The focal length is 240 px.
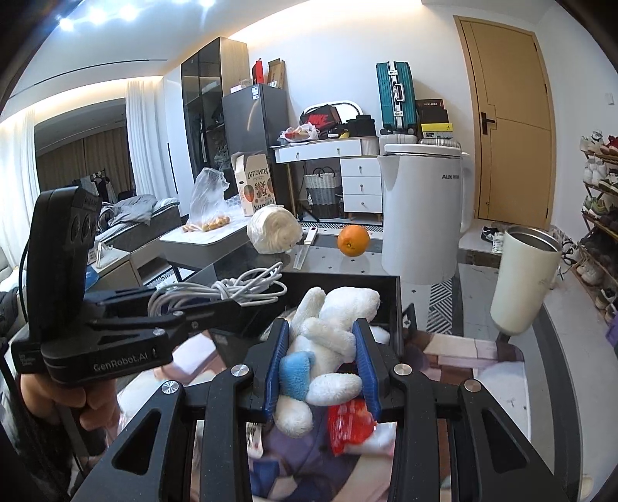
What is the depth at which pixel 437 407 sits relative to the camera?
61 millimetres

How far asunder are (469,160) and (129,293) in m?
0.516

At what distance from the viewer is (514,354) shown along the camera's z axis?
0.660 ft

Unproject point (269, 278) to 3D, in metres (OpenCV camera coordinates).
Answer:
(-0.042, 0.009, 0.190)

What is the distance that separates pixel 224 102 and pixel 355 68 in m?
1.362

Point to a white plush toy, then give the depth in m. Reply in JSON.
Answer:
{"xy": [331, 328], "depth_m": 0.112}

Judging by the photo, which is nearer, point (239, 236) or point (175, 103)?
point (239, 236)

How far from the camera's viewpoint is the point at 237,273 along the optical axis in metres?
0.468

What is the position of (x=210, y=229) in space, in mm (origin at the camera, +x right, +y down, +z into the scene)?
(-560, -195, 1102)

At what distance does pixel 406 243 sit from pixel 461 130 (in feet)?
6.844

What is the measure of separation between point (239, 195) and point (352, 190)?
1.067 meters

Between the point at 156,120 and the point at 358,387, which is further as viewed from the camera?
the point at 156,120

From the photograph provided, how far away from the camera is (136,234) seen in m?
1.356

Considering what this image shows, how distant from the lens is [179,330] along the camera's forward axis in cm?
12.0

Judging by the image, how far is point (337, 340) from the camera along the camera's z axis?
11.0 centimetres

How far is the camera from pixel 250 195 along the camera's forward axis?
117.2 centimetres

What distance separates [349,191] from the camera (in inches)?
76.91

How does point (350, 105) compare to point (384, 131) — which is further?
point (350, 105)
